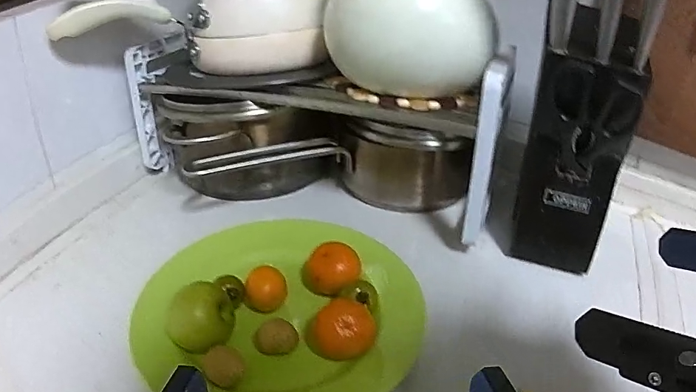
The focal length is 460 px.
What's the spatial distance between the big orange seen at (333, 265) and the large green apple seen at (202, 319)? 0.108m
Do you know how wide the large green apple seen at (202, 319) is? 0.047m
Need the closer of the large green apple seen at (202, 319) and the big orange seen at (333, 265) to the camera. The large green apple
